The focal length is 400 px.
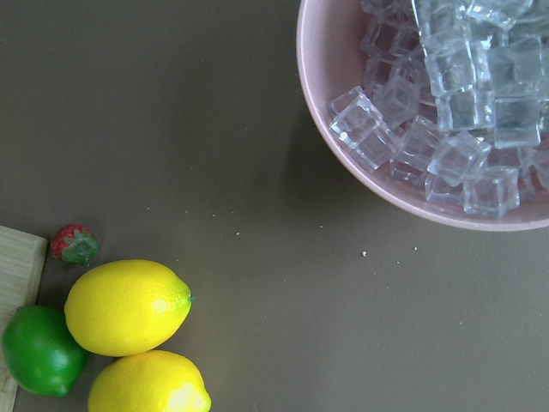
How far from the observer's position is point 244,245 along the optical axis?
1.012 ft

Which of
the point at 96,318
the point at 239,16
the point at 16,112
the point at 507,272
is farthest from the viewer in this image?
the point at 16,112

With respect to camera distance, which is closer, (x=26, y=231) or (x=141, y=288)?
(x=141, y=288)

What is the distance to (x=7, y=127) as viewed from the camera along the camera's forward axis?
34.6 centimetres

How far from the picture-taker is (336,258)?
0.297m

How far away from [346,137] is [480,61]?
0.078 metres

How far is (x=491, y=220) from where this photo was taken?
0.665 feet

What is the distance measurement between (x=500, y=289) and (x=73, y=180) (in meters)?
0.343

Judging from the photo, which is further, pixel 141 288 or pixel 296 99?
pixel 296 99

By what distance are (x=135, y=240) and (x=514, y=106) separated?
276 mm

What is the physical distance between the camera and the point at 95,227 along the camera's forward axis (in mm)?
328

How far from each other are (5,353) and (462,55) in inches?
13.99

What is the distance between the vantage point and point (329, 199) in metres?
0.300

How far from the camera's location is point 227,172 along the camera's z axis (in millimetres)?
313

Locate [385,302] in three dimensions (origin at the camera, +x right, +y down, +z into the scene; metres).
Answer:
(0.080, 0.072, 0.290)

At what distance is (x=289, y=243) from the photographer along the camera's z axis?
0.303 m

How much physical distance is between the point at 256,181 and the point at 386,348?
0.513 feet

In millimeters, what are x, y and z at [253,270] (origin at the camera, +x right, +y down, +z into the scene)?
(-17, 51, 306)

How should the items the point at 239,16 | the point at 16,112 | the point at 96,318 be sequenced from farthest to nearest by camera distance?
the point at 16,112 > the point at 239,16 > the point at 96,318

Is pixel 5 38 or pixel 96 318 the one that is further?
pixel 5 38

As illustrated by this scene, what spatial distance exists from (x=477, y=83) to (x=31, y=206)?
34.6 centimetres

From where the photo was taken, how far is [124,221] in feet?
1.065

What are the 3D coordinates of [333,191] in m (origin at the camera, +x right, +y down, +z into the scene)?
(0.044, -0.010, 0.300)
